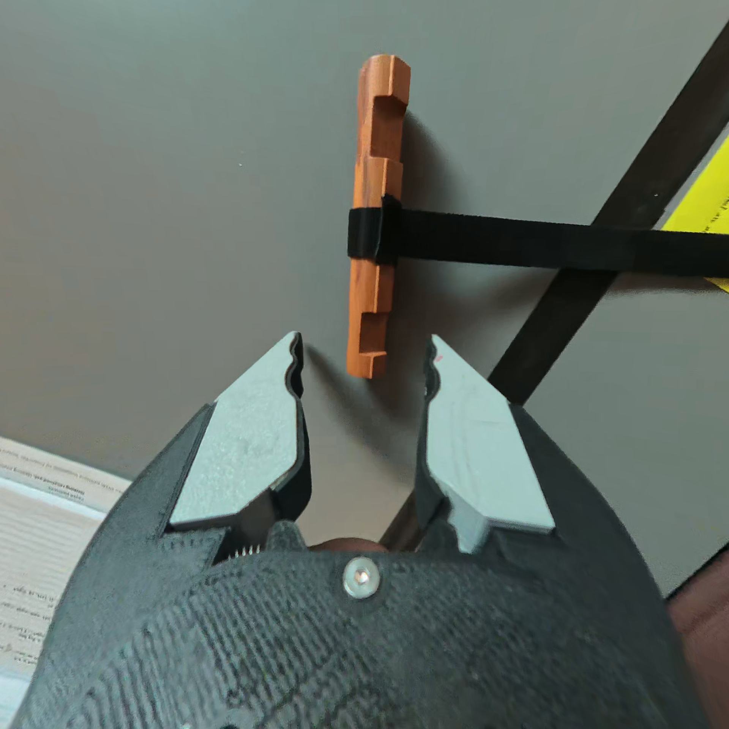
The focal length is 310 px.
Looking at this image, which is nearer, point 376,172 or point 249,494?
point 249,494

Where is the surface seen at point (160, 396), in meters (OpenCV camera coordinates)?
(-0.112, 0.018, 0.168)

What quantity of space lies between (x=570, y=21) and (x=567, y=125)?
34mm

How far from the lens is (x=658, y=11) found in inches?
4.52

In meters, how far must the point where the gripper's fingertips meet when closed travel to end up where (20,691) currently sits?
0.372

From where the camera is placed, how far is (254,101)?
129 mm

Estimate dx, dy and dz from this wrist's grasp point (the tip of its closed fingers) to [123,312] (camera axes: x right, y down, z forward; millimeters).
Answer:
(-122, -12, 4)

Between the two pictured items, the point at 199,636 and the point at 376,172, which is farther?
the point at 376,172

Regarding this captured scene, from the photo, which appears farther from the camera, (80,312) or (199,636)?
(80,312)

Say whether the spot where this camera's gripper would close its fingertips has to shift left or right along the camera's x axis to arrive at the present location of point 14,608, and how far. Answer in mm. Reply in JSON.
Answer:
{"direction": "left", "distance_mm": 243}

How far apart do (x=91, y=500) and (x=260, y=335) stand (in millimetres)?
155

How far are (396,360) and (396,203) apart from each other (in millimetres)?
72

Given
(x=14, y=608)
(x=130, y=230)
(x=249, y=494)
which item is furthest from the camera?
(x=14, y=608)

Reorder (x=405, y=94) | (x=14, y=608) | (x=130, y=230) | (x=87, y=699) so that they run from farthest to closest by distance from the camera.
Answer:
(x=14, y=608) > (x=130, y=230) > (x=405, y=94) > (x=87, y=699)

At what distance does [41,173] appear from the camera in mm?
139

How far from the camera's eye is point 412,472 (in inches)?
6.94

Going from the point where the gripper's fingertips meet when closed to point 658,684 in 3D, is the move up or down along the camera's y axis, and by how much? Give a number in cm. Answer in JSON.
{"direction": "down", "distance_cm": 5.9}

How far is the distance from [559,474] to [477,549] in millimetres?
26

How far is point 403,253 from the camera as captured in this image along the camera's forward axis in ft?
0.406

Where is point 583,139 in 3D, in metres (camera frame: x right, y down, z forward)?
(0.091, -0.094, 0.127)

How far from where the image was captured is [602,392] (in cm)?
15.8

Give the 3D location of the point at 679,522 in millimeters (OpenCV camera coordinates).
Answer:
(184, 92, 178)

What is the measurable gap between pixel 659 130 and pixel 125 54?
221mm

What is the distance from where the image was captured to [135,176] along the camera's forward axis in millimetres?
138

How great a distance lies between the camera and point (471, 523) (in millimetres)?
64

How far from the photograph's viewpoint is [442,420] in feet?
0.281

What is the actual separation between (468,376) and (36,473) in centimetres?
25.6
